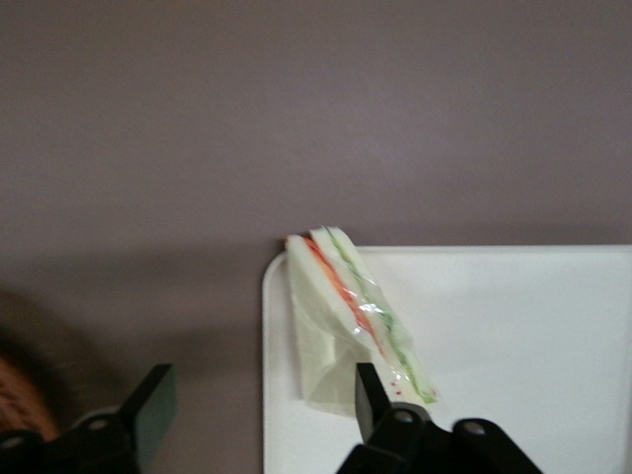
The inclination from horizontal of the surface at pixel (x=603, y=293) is 1°.
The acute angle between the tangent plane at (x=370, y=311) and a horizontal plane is 34°.
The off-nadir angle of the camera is 10°.
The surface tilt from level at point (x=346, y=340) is 44°.
